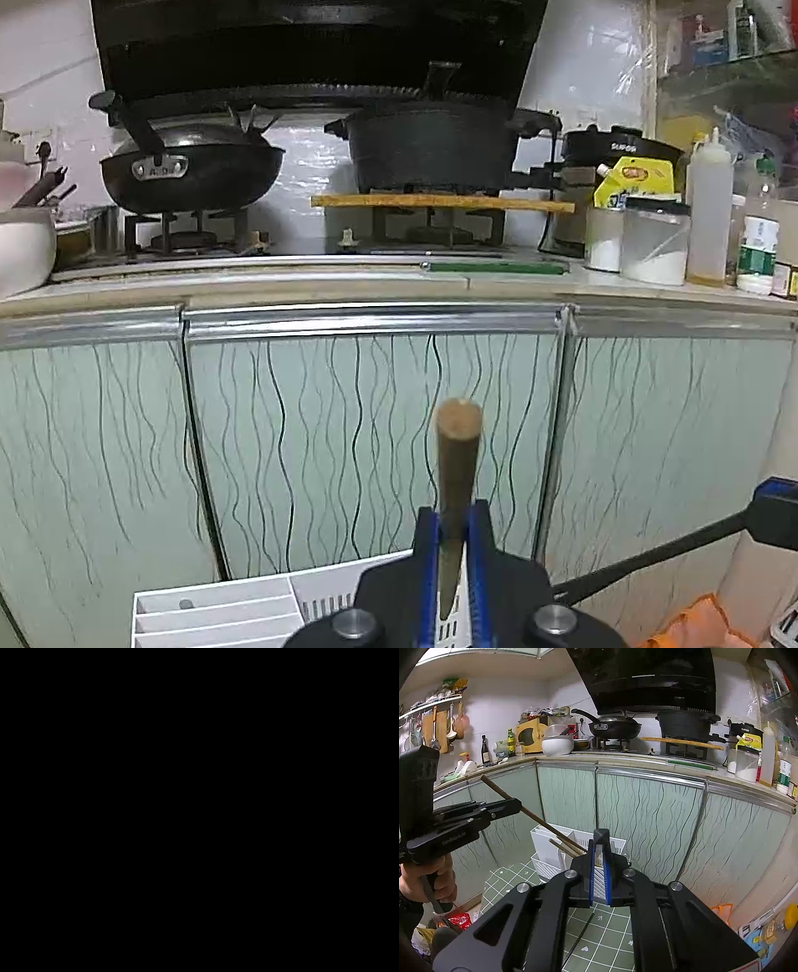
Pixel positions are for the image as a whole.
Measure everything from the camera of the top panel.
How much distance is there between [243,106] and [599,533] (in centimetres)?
104.8

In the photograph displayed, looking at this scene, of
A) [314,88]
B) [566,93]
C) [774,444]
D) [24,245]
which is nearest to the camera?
[24,245]

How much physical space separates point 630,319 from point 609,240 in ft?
0.583

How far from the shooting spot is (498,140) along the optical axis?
788 mm

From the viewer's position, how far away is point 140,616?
9.51 inches

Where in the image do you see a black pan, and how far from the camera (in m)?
[192,167], 0.689 m

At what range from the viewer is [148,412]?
566 mm

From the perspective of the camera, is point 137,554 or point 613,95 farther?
point 613,95

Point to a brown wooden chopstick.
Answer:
(459, 449)

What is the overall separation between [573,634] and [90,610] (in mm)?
857

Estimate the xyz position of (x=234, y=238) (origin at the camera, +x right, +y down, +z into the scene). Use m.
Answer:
(-0.285, -0.153, 0.857)

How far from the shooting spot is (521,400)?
61.8cm

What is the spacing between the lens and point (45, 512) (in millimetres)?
573

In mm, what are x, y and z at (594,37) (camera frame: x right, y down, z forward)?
(452, -727, 1064)

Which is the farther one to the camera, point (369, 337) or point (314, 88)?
point (314, 88)

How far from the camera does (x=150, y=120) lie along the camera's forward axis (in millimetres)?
980

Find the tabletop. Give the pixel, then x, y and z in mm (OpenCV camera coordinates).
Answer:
[314, 281], at (-93, -48, 565)

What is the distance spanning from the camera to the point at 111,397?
0.556m

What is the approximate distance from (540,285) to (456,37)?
625mm

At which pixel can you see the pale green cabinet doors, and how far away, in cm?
(314, 449), 60.3 cm

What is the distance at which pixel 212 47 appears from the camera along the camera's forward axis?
2.923ft
